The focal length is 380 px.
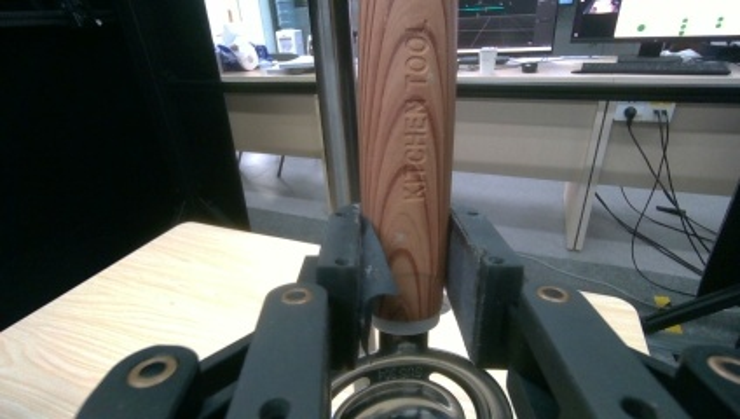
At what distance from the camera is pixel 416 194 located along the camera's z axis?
0.093 meters

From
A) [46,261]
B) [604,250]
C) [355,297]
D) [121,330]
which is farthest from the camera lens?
[604,250]

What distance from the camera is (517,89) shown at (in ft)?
4.409

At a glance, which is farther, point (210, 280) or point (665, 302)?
point (665, 302)

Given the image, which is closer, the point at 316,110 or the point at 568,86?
the point at 568,86

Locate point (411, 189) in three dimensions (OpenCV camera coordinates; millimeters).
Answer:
(10, -5, 93)

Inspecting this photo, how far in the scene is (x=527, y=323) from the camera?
0.069 m

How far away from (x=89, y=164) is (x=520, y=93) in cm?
145.8

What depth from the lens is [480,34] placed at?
1.892m

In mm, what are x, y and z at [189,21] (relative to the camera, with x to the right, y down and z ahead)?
(-558, -588, 1173)

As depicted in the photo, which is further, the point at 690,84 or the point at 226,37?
the point at 226,37

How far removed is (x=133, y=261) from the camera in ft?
2.075

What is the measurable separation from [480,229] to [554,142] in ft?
5.210

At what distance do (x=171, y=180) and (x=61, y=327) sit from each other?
93.6 cm

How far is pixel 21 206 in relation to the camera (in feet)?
3.449

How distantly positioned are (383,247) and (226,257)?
1.923 feet

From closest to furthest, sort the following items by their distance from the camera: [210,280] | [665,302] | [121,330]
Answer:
[121,330] → [210,280] → [665,302]

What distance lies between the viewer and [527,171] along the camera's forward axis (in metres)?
1.576

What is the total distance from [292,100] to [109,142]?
72.6 centimetres

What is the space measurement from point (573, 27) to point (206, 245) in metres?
1.768

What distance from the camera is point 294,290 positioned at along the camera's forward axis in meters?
0.073

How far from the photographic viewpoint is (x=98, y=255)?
1.256 metres

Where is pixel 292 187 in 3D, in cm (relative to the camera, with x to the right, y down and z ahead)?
(-45.7, -13.7, 228.1)
